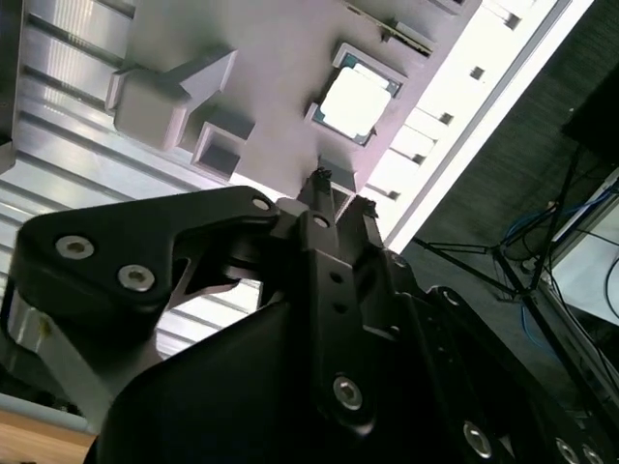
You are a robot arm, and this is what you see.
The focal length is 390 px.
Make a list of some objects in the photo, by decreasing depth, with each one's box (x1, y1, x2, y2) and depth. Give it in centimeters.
- black metal stand: [413, 147, 619, 430]; 103.8 cm
- gray plastic block: [318, 157, 356, 194]; 31.4 cm
- gray plastic block: [105, 48, 237, 151]; 17.3 cm

